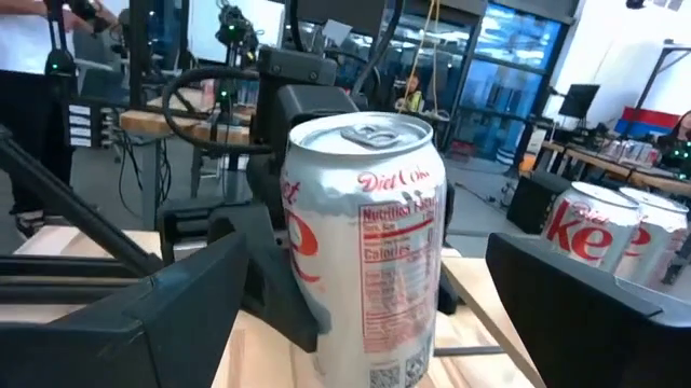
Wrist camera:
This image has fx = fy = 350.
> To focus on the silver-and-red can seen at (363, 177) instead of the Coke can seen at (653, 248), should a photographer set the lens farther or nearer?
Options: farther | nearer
nearer
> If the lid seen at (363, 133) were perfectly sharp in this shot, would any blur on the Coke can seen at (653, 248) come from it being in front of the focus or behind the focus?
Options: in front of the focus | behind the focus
behind the focus
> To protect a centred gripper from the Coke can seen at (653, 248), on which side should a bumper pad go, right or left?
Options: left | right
right
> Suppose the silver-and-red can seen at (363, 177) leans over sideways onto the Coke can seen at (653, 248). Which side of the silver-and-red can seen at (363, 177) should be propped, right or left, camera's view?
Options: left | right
right
